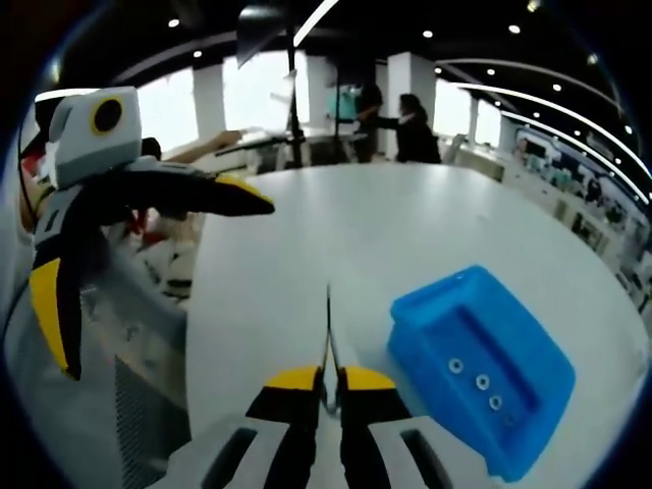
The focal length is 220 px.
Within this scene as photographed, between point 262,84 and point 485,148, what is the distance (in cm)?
455.3

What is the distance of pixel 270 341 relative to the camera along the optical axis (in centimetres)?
18.6

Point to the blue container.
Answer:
(423, 332)

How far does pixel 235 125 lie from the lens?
296.1 cm

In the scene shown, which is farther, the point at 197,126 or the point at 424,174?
the point at 197,126

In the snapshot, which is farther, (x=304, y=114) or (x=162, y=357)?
(x=304, y=114)

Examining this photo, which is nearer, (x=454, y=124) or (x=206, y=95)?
(x=206, y=95)

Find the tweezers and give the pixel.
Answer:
(329,322)

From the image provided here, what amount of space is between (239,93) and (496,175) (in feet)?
14.119

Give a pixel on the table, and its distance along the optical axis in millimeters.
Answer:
[306,233], 334 millimeters

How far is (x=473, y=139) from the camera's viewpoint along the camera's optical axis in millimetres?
3720

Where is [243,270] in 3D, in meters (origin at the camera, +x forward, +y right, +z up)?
(0.265, -0.110, -0.012)

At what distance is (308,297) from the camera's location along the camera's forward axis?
0.230 meters

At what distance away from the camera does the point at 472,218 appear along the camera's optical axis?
399 millimetres

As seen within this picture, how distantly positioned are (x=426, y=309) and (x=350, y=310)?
0.252ft

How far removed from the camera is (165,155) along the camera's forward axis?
107.60 inches

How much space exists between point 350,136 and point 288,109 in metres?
1.481

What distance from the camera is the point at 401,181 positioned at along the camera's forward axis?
0.570 meters

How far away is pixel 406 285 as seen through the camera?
24.3 cm

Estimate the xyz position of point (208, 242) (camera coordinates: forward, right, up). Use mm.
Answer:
(319, -200, 30)
